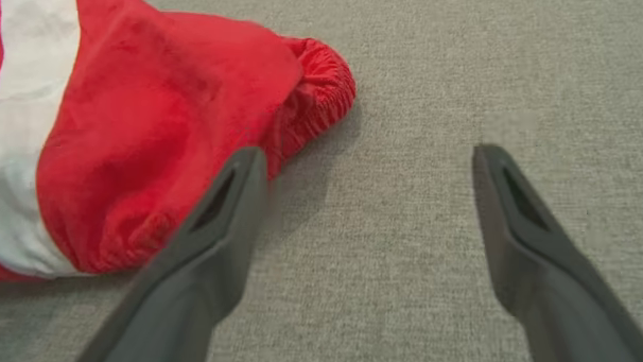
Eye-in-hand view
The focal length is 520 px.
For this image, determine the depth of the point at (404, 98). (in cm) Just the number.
24.3
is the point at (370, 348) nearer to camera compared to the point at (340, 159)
Yep
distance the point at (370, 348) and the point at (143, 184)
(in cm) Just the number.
9.4
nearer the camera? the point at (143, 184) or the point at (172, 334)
point at (172, 334)
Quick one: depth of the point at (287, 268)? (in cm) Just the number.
19.5
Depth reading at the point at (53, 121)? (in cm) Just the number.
17.6
